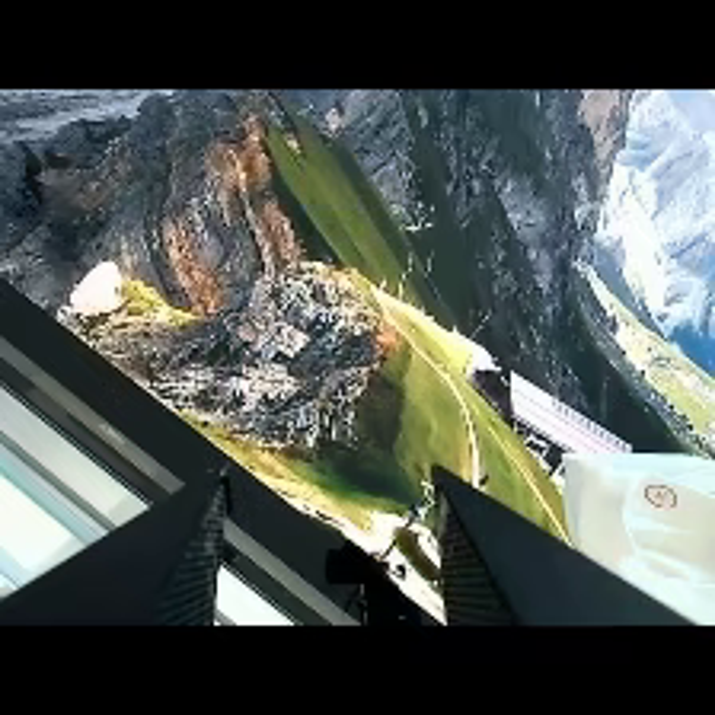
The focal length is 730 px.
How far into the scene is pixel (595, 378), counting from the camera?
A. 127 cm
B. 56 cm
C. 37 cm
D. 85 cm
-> B. 56 cm
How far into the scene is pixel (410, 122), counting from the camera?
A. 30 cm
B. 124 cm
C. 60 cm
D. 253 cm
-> C. 60 cm
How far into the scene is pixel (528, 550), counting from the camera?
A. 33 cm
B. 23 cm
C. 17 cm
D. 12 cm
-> D. 12 cm
